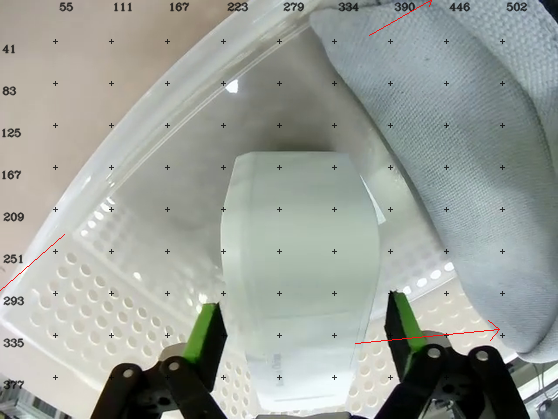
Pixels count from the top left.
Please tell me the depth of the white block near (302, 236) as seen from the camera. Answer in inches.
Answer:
3.4 inches
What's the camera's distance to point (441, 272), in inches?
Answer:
7.6 inches
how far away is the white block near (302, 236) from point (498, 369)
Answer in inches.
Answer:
3.1 inches
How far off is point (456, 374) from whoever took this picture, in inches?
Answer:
3.3 inches
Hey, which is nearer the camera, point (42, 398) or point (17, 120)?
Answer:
point (17, 120)
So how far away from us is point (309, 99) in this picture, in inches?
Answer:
5.2 inches
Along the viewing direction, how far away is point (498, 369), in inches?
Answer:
3.0 inches
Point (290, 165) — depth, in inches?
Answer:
4.3 inches
